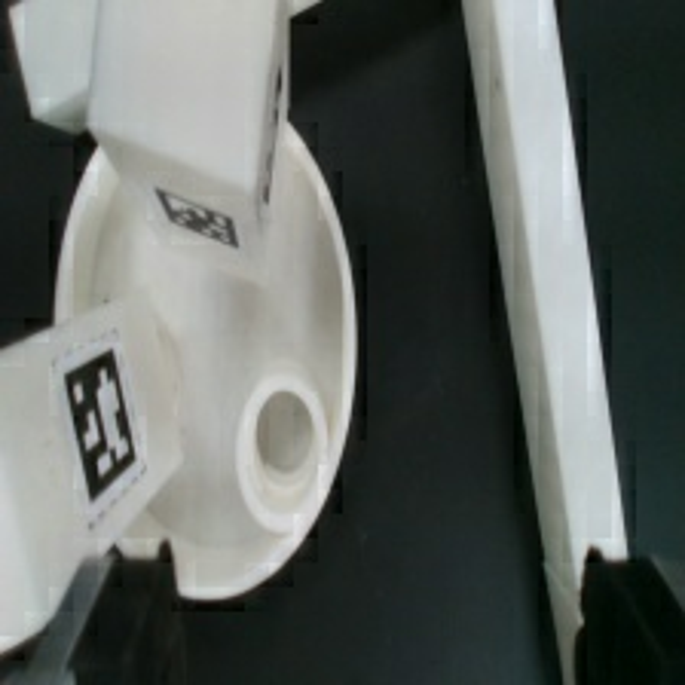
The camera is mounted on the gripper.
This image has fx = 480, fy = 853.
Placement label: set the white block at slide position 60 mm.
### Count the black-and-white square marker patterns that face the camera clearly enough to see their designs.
There are two clearly visible marker patterns.

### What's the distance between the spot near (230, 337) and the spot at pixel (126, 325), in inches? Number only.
1.6

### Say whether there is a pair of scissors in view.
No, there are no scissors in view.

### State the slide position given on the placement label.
60 mm

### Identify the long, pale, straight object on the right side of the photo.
It is a white bar or beam with angled faces.

